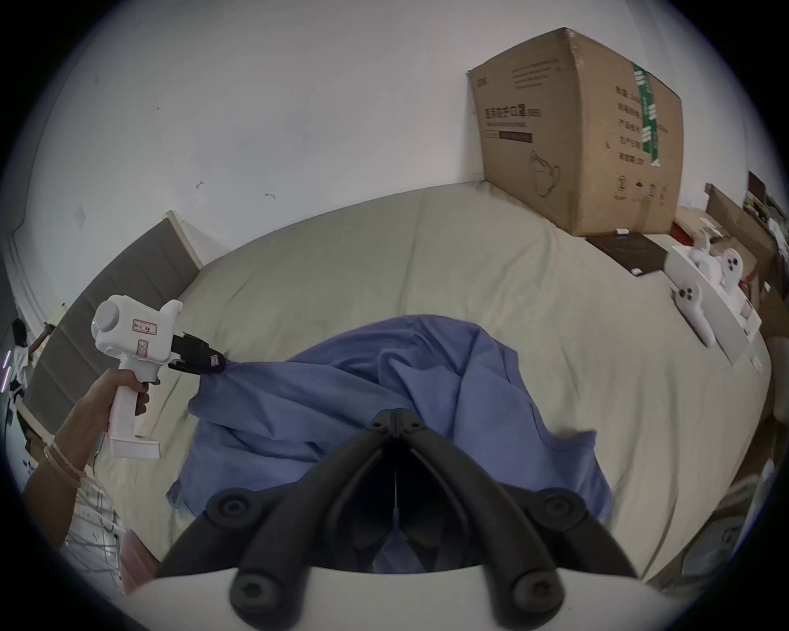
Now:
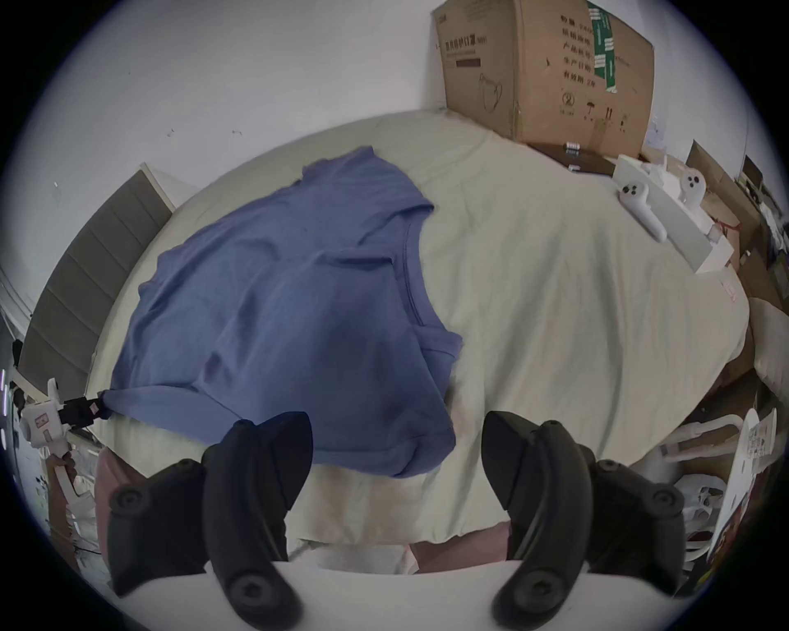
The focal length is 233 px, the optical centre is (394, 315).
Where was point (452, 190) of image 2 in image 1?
[545, 328]
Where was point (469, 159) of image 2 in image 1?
[546, 272]
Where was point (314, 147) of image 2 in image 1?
[359, 229]
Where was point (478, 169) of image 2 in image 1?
[559, 289]
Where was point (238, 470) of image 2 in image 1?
on the gripper
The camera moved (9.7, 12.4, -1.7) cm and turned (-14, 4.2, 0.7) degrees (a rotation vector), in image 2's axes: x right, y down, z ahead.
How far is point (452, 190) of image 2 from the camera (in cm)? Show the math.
Match in image 1: (545, 328)
Lens distortion: too large to triangulate
Estimated depth ≈ 29.1 cm
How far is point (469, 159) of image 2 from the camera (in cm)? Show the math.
Match in image 1: (546, 272)
Lens distortion: too large to triangulate
Estimated depth ≈ 34.8 cm
